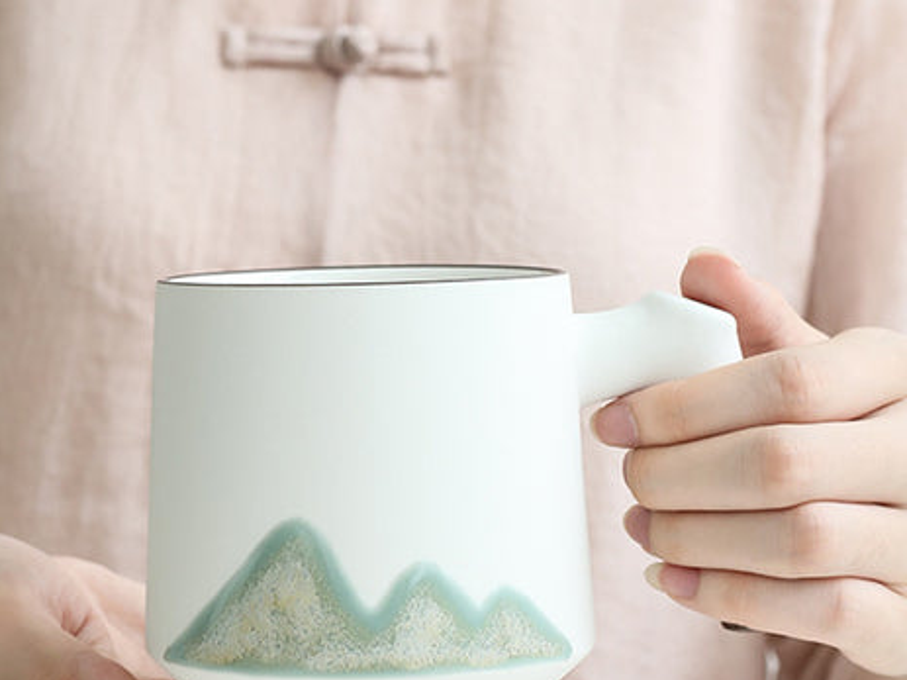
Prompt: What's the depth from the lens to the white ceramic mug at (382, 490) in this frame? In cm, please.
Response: ~62.7 cm

